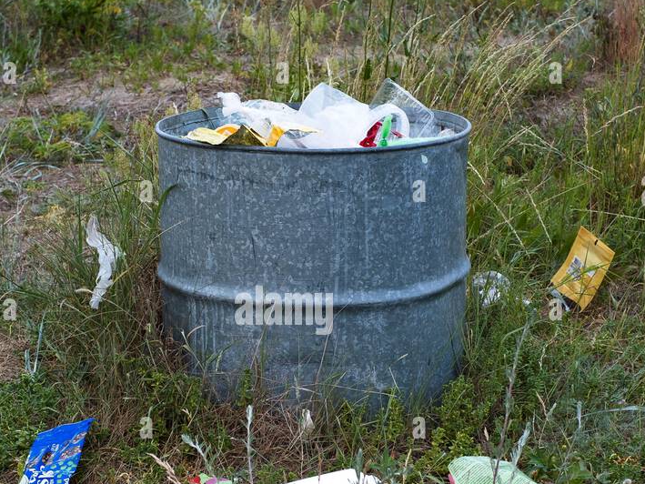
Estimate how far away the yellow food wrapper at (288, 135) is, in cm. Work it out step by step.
Edges: (269, 131), (318, 135)
Real span ≈ 13.7 cm
Span in pixels = √((318 − 269)² + (135 − 131)²) = 49 px
Focal length ≈ 1090 px
Depth = focal length × real span ÷ span in pixels = 1090 × 13.7 ÷ 49 = 304.8 cm
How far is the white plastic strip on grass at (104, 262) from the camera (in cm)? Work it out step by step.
Edges: (92, 214), (98, 308)
Real span ≈ 28.5 cm
Span in pixels = √((98 − 92)² + (308 − 214)²) = 94 px
Depth = focal length × real span ÷ span in pixels = 1090 × 28.5 ÷ 94 = 330.5 cm
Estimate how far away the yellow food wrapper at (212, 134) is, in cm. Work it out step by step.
Edges: (186, 137), (245, 130)
Real span ≈ 16.2 cm
Span in pixels = √((245 − 186)² + (137 − 130)²) = 59 px
Depth = focal length × real span ÷ span in pixels = 1090 × 16.2 ÷ 59 = 299.3 cm
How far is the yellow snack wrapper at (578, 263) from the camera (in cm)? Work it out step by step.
Edges: (599, 238), (566, 299)
Real span ≈ 24.3 cm
Span in pixels = √((599 − 566)² + (299 − 238)²) = 69 px
Depth = focal length × real span ÷ span in pixels = 1090 × 24.3 ÷ 69 = 383.9 cm
